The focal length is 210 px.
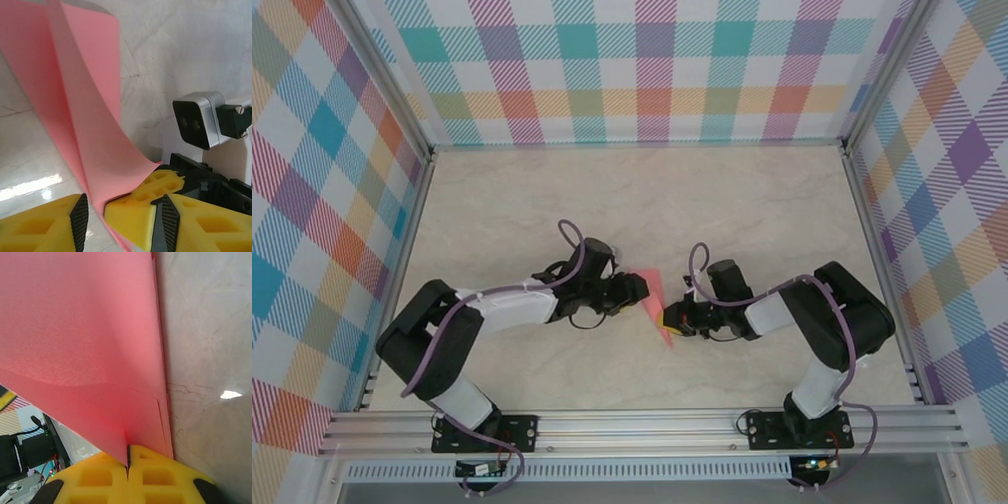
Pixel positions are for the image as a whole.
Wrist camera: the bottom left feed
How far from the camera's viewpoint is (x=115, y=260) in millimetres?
61

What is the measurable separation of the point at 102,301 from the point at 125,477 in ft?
0.184

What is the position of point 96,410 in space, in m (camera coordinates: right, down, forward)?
(-0.011, 0.012, 0.076)

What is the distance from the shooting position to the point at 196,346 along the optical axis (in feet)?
0.181

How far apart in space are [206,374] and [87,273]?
48 mm

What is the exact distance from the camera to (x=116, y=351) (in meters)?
0.071

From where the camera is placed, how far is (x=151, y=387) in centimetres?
7.1

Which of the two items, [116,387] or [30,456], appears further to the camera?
[30,456]

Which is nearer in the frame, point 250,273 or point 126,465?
point 250,273

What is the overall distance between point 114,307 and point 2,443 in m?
0.424

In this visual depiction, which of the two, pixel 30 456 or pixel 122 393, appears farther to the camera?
pixel 30 456

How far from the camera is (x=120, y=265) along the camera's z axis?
6.0cm

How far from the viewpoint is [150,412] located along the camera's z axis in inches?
2.91

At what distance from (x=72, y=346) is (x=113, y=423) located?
0.032 meters

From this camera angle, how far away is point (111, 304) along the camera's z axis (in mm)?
66

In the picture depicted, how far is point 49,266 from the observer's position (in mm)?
67

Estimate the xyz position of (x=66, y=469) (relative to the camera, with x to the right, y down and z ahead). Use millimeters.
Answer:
(-20, 31, 69)
